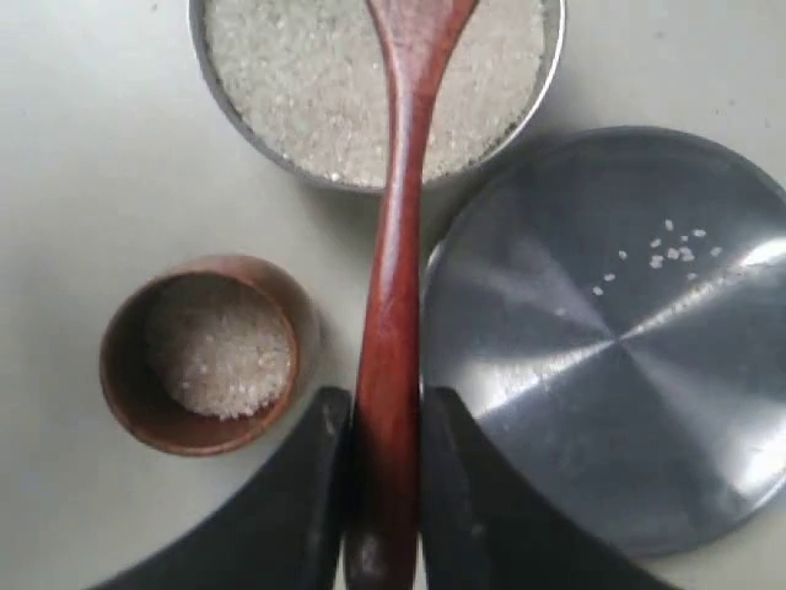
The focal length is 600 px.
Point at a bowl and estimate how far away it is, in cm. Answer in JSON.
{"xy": [140, 402], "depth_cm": 21.9}
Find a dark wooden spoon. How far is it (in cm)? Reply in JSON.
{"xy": [419, 31], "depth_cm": 12.8}
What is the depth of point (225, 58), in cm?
22.3
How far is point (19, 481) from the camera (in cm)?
27.5
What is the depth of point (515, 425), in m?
0.287
